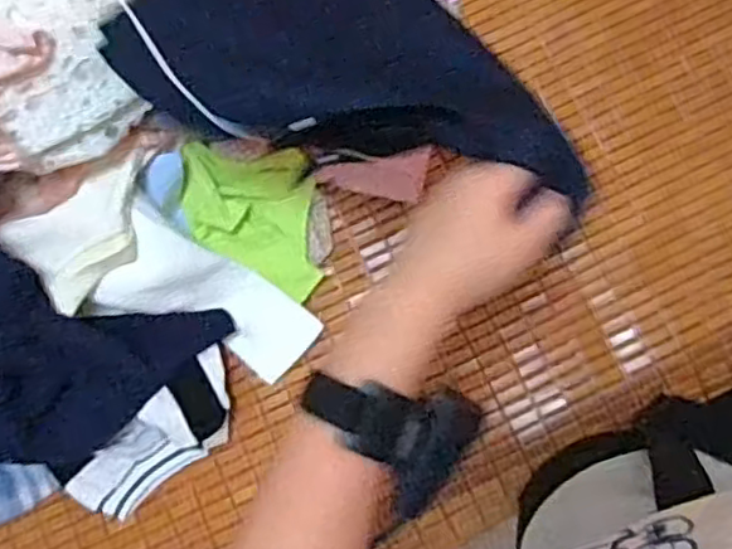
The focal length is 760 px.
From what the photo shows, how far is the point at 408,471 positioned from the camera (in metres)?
0.44

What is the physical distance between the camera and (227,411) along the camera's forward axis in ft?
2.61

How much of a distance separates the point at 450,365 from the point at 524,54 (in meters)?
0.35

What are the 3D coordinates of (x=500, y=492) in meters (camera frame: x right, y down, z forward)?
(0.136, 0.210, 0.818)

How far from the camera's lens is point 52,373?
744 millimetres

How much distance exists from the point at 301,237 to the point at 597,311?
0.32 metres

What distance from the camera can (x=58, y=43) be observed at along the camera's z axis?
1.973 feet

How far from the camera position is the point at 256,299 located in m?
0.80

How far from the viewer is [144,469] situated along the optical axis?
0.82 m

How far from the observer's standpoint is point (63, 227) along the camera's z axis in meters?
0.69

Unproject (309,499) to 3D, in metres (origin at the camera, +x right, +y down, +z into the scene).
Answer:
(-0.028, 0.105, 0.400)

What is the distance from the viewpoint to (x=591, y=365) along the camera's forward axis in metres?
0.81

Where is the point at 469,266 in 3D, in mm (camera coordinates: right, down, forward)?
(60, -8, 448)

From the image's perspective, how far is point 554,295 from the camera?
81.3 cm

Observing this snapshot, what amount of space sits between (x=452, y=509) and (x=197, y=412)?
0.28 meters

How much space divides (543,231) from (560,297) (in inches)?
15.12

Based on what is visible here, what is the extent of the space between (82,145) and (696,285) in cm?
61.8
